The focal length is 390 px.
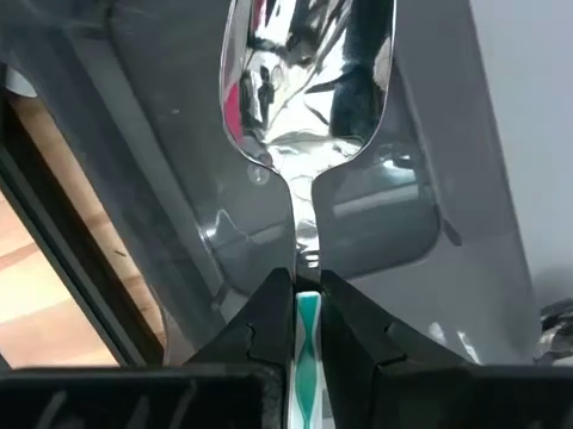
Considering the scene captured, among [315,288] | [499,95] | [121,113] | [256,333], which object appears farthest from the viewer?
[121,113]

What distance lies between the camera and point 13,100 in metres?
0.200

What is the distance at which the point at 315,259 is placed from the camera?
0.321 ft

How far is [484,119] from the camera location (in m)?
0.175

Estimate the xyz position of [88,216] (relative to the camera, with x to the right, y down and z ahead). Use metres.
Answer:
(-0.117, 0.001, 0.223)

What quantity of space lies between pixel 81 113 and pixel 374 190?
14.8 centimetres

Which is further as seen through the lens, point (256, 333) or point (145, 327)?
point (145, 327)

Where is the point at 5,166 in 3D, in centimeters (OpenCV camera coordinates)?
(-15.1, -2.6, 19.9)

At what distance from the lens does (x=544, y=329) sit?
0.208 metres

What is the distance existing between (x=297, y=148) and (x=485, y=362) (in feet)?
0.642

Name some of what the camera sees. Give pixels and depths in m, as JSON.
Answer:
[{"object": "teal-handled spoon", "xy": [303, 119], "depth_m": 0.090}]

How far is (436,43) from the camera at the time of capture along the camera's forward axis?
0.166 meters

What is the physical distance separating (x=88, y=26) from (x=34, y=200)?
97mm

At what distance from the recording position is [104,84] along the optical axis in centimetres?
18.7

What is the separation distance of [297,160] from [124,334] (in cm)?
19.2

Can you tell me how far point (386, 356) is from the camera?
0.200 feet

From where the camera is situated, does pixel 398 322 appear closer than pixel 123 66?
Yes

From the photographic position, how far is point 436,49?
167 mm
